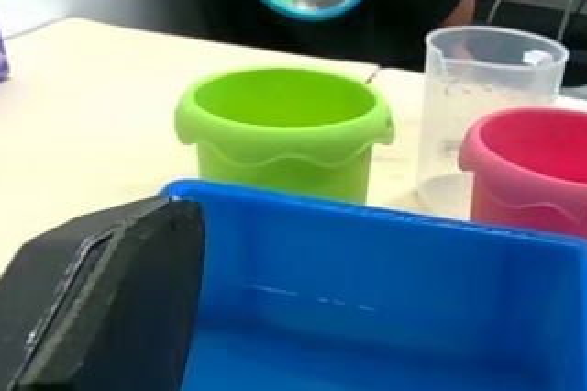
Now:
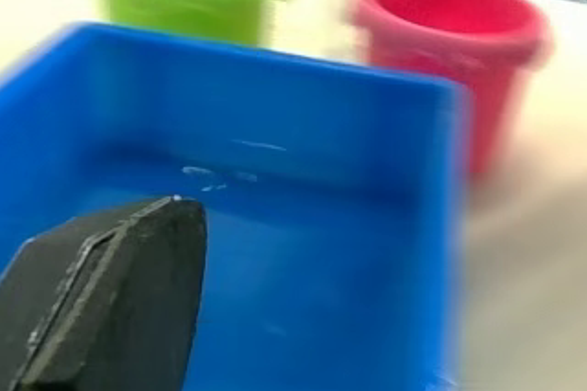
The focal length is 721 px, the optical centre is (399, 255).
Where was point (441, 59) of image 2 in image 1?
[572, 211]
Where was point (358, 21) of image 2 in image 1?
[474, 166]
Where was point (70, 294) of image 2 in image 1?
on the gripper
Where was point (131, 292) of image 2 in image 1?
on the gripper
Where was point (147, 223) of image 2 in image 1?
on the gripper
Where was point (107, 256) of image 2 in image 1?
on the gripper
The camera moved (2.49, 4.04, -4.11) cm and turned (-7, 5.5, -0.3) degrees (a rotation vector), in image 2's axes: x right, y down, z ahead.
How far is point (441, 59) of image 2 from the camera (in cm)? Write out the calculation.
In image 1: (572, 211)
Lens distortion: small
With the camera's turn undone = (572, 211) rotated by (7, -5.5, 0.3) degrees = (503, 124)
Shift in y = 124 - 59 = 65 px
Pixels from centre = 124 - 255 = -131 px
Depth = (focal length · move down - pixels from centre · move ahead) / shift = (721 · 4.04 - (-131) · (-4.11)) / 65 = (2912.84 - 538.41) / 65 = 2374.43 / 65 = 36.5 cm
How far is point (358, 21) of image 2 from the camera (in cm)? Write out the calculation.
In image 1: (474, 166)
Lens distortion: small
With the camera's turn undone = (474, 166) rotated by (7, -5.5, 0.3) degrees = (406, 76)
Shift in y = 76 - 21 = 55 px
Pixels from centre = 76 - 255 = -179 px
Depth = (focal length · move down - pixels from centre · move ahead) / shift = (721 · 4.04 - (-179) · (-4.11)) / 55 = (2912.84 - 735.69) / 55 = 2177.15 / 55 = 39.6 cm
